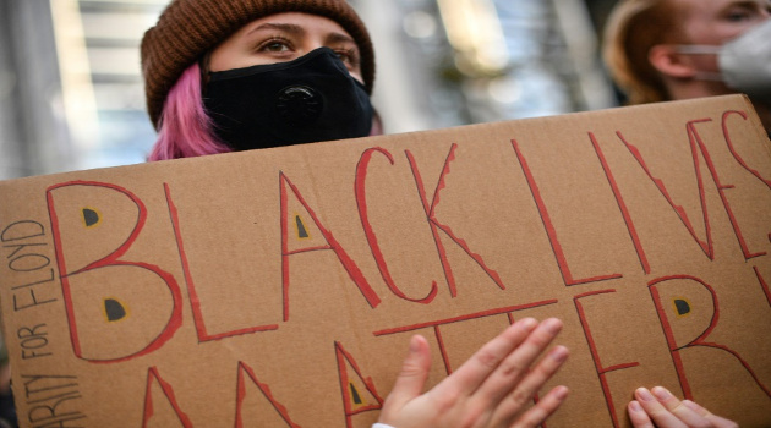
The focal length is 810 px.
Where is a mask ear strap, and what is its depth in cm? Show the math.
Pixel: (696, 49)
Opposite edges: (674, 48), (718, 50)
Size in the image = sqrt((718 - 674)**2 + (50 - 48)**2) = 44 px
True size ~ 4.9 cm
Depth = focal length * true size / size in the image = 810 * 4.9 / 44 = 90.2 cm
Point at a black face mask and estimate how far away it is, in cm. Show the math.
Pixel: (288, 103)
Opposite edges: (206, 107), (368, 98)
Size in the image = sqrt((368 - 206)**2 + (107 - 98)**2) = 162 px
True size ~ 14.7 cm
Depth = focal length * true size / size in the image = 810 * 14.7 / 162 = 73.5 cm
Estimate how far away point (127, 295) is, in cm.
58.4
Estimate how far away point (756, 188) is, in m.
0.67
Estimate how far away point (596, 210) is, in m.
0.65
